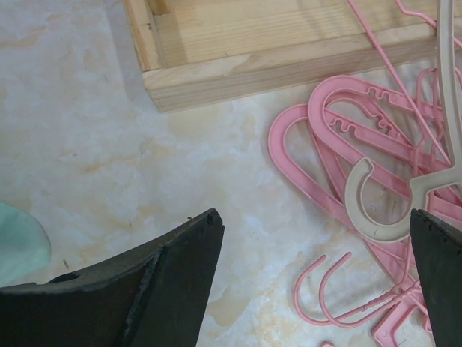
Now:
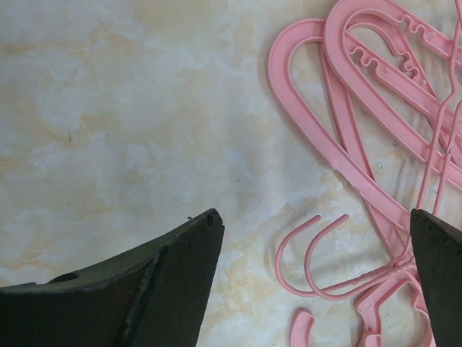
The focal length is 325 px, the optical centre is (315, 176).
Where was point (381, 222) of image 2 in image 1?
[382, 256]
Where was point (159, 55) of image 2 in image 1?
[187, 153]
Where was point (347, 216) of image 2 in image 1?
[350, 254]
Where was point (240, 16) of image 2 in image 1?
[243, 113]
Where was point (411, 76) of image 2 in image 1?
[386, 132]
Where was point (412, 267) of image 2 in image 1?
[417, 291]
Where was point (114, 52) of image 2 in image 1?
[156, 157]
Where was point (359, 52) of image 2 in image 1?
[339, 121]
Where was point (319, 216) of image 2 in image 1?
[325, 256]
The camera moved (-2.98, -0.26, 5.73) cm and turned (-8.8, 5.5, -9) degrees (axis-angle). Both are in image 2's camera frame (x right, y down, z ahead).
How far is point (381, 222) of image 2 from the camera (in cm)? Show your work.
Same point in image 1: (382, 256)
Lens distortion: small
Corrected for the turn = (382, 256) rotated by (8.8, -5.5, 9) degrees = (340, 211)
Parallax in x = 340 − 381 = -41 px
Pixels from centre = 340 − 315 = 25 px
Depth = (focal length × move right − pixels from centre × move ahead) ÷ parallax = (325 × (-2.98) − 25 × 5.73) ÷ (-41) = (-968.5 − 143.25) ÷ (-41) = -1111.75 ÷ (-41) = 27.1 cm
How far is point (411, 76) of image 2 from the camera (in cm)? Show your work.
Same point in image 1: (386, 132)
Lens distortion: small
Corrected for the turn = (386, 132) rotated by (8.8, -5.5, 9) degrees = (366, 91)
Parallax in x = 366 − 411 = -45 px
Pixels from centre = 366 − 315 = 51 px
Depth = (focal length × move right − pixels from centre × move ahead) ÷ parallax = (325 × (-2.98) − 51 × 5.73) ÷ (-45) = (-968.5 − 292.23) ÷ (-45) = -1260.73 ÷ (-45) = 28.0 cm
